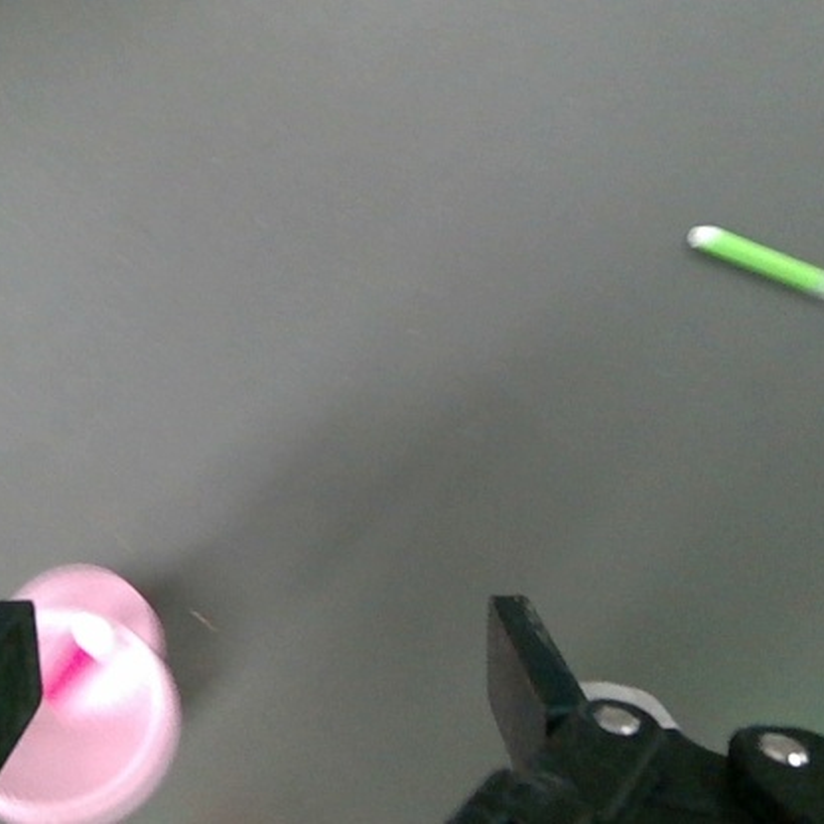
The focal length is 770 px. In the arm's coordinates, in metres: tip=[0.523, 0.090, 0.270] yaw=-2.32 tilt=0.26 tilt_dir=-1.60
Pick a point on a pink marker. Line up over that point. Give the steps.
Pink marker: at (76, 662)
Going straight down, the gripper lands at: (200, 507)
Offset right in the picture ≈ -0.067 m
Offset up in the picture ≈ -0.080 m
Picture right, in the arm's axes = (cos(yaw), sin(yaw)) = (cos(-2.32), sin(-2.32)) = (-0.681, -0.732)
Picture up, in the arm's axes = (-sin(yaw), cos(yaw)) = (0.732, -0.681)
Move = offset right × picture right + offset up × picture up = -0.067 × (-0.681, -0.732) + (-0.080) × (0.732, -0.681) = (-0.013, 0.104) m
New position = tip + move = (0.523, 0.090) + (-0.013, 0.104) = (0.510, 0.194) m
Length of the move = √((-0.013)² + 0.104²) = 0.105 m
Lined up before the move (within 0.02 m)? 0.105 ≥ 0.02, so no
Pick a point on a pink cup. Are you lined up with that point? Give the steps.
Pink cup: at (94, 729)
Going straight down, the gripper lands at: (200, 507)
Offset right in the picture ≈ -0.057 m
Offset up in the picture ≈ -0.112 m
Picture right, in the arm's axes = (cos(yaw), sin(yaw)) = (cos(-2.32), sin(-2.32)) = (-0.681, -0.732)
Picture up, in the arm's axes = (-sin(yaw), cos(yaw)) = (0.732, -0.681)
Move = offset right × picture right + offset up × picture up = -0.057 × (-0.681, -0.732) + (-0.112) × (0.732, -0.681) = (-0.043, 0.118) m
New position = tip + move = (0.523, 0.090) + (-0.043, 0.118) = (0.480, 0.208) m
Length of the move = √((-0.043)² + 0.118²) = 0.126 m
Lined up (within 0.02 m)? 0.126 ≥ 0.02, so no
